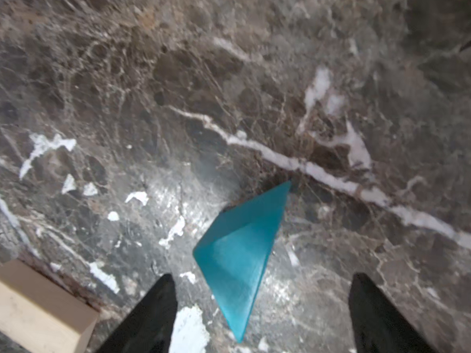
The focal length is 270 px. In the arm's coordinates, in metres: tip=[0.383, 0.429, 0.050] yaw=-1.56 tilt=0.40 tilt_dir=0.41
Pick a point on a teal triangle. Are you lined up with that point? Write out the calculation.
Teal triangle: at (233, 248)
Going straight down, the gripper lands at: (264, 286)
Offset right in the picture ≈ -0.012 m
Offset up in the picture ≈ 0.012 m
Picture right, in the arm's axes = (cos(yaw), sin(yaw)) = (cos(-1.56), sin(-1.56)) = (0.011, -1.000)
Picture up, in the arm's axes = (-sin(yaw), cos(yaw)) = (1.000, 0.011)
Move = offset right × picture right + offset up × picture up = -0.012 × (0.011, -1.000) + 0.012 × (1.000, 0.011) = (0.012, 0.012) m
New position = tip + move = (0.383, 0.429) + (0.012, 0.012) = (0.395, 0.441) m
Distance to move = √(0.012² + 0.012²) = 0.017 m
Lined up (within 0.02 m)? 0.017 < 0.02, so yes
